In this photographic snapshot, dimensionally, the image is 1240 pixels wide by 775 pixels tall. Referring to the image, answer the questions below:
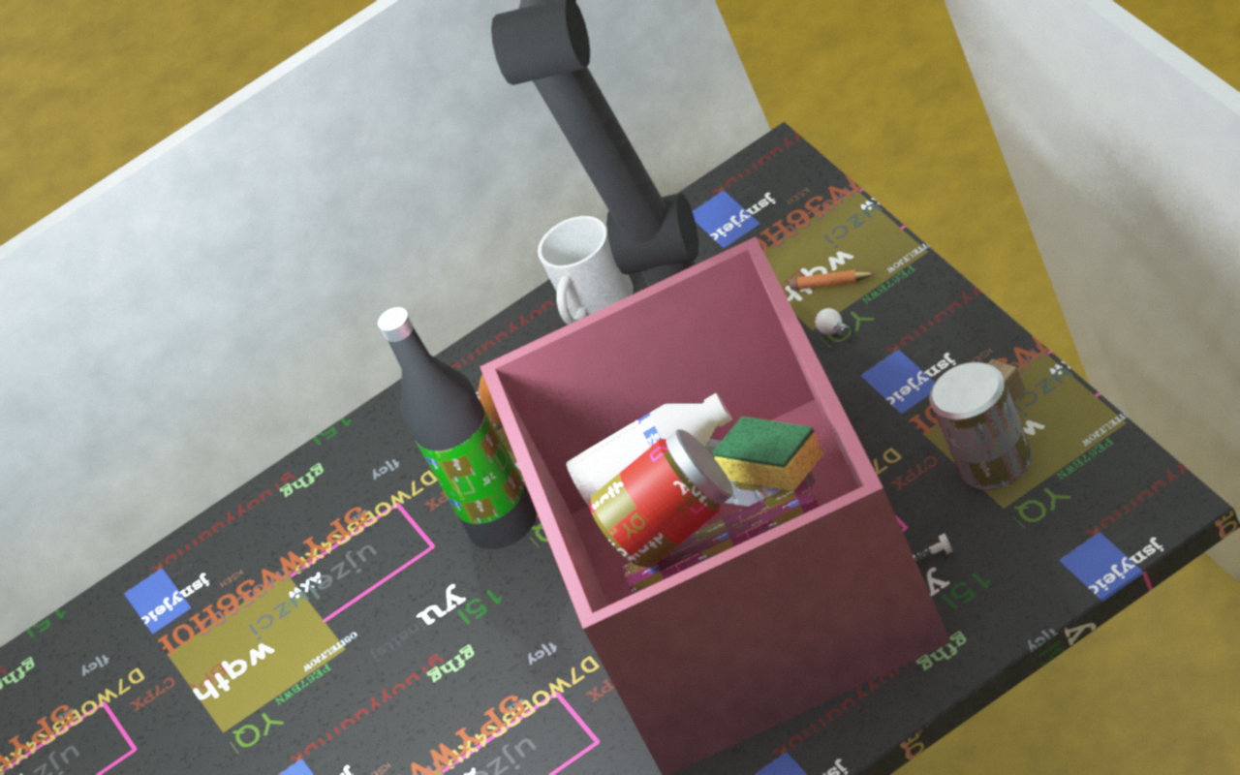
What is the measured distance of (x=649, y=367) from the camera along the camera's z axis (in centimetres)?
382.8

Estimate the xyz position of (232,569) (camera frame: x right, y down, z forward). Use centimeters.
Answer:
(-40.7, 19.1, 404.4)

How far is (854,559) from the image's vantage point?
352.1 cm

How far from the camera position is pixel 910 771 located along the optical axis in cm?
461.1

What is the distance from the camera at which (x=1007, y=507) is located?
371.7 cm

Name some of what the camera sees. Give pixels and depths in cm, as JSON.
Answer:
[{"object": "can", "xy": [980, 425], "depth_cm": 367.5}, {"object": "bolt", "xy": [935, 548], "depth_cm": 369.4}]

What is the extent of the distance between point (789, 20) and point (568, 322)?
1732 mm

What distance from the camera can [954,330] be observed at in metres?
3.915

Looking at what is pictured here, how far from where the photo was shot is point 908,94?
549.5 centimetres

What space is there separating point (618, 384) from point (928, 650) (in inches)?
17.31

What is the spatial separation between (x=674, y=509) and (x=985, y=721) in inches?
46.46

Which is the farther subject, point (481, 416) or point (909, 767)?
point (909, 767)

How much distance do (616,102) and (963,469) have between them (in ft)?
2.396

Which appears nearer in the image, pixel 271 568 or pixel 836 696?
pixel 836 696

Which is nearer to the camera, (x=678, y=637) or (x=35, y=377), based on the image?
(x=678, y=637)

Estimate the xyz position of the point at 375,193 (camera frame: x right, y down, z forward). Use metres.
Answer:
(-0.264, -0.210, 4.150)

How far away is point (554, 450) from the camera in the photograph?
386.1 cm

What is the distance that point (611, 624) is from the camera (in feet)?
11.450
